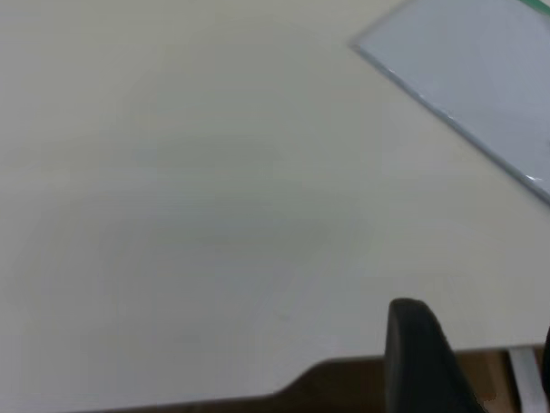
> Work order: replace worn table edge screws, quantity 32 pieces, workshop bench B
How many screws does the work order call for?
32 pieces
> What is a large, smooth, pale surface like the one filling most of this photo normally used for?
Putting things on to work
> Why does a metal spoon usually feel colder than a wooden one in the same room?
Metal conducts heat away from your hand faster than wood does.
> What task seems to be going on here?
Unclear; no object is being handled in view
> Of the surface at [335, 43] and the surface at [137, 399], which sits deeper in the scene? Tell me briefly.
The surface at [335, 43], I'd say.
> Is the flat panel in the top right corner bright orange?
No, it's grey
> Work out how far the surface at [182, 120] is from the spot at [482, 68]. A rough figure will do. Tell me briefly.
approx 340 mm
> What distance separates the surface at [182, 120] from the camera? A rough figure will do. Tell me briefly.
Depth: 563 mm.
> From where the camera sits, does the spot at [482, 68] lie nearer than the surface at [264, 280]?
No.
